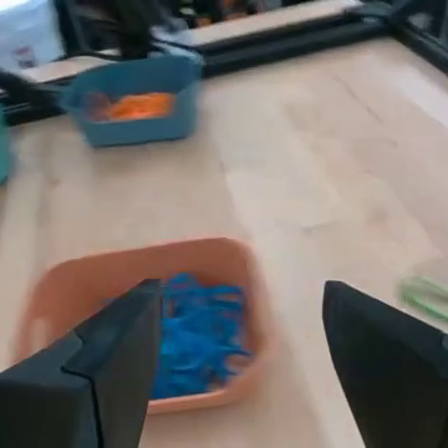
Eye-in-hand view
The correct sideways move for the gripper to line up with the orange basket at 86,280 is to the left.
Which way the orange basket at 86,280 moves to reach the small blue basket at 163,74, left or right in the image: right.
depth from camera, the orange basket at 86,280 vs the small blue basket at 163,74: closer
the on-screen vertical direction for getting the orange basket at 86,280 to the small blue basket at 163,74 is up
